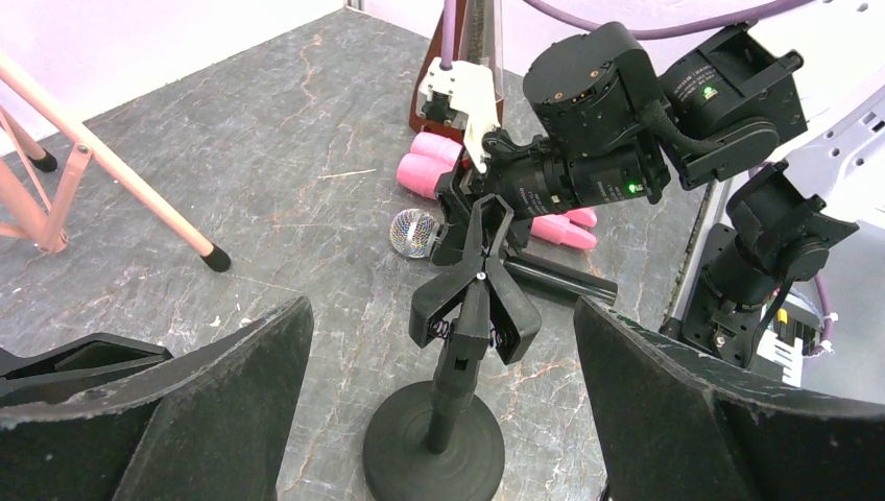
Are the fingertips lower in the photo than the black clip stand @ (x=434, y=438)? no
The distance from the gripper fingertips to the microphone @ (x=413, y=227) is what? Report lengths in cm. 33.6 cm
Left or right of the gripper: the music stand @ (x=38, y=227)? left
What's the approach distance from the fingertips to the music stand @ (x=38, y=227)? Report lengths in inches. 7.1 in
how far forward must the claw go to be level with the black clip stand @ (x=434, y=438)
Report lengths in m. 0.020 m
